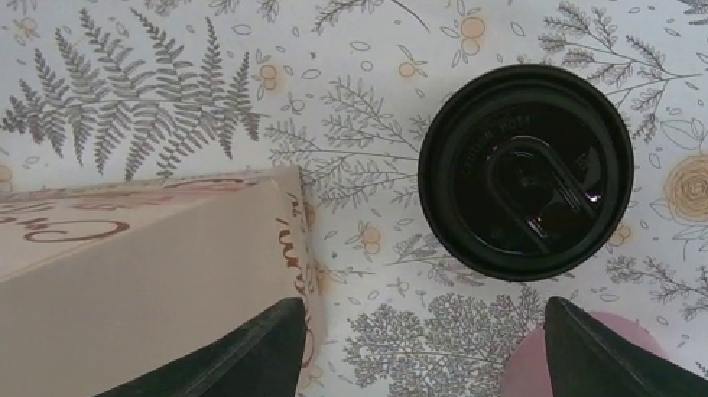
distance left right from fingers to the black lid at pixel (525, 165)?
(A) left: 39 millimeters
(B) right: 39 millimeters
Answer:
(B)
